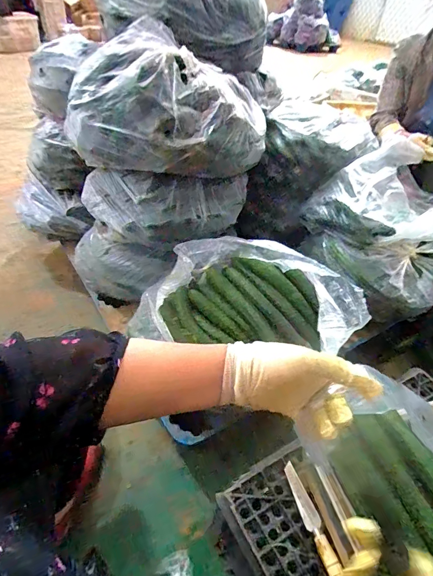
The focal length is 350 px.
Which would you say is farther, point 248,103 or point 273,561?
point 248,103

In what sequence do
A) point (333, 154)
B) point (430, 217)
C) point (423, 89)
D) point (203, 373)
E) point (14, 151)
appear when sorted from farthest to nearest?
point (14, 151)
point (423, 89)
point (333, 154)
point (430, 217)
point (203, 373)

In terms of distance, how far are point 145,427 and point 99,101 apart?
810 mm

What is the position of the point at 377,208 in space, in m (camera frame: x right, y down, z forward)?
(0.435, -0.214, 0.945)

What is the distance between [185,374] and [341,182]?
96.5 centimetres

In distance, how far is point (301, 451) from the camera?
0.676 metres

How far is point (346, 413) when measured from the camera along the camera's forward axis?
348 millimetres

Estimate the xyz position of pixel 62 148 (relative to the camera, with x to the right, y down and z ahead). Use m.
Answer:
(-0.470, -0.426, 1.070)

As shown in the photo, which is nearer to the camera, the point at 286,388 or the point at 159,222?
the point at 286,388

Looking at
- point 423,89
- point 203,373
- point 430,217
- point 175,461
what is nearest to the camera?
point 203,373

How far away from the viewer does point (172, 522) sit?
78.9cm

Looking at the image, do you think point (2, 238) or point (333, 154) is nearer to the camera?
point (333, 154)

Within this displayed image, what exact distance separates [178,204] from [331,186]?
0.521 metres

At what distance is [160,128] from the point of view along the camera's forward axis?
80.0 centimetres

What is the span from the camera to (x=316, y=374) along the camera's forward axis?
0.337 metres

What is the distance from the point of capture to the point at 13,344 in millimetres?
294

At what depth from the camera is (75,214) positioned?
3.839 ft

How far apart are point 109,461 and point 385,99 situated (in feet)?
5.367

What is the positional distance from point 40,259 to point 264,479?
120.6 centimetres

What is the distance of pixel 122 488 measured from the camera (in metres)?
0.847

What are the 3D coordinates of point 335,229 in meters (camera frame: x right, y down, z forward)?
(0.335, -0.165, 0.988)

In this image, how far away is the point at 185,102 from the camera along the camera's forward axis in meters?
0.804

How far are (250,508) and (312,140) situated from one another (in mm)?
989
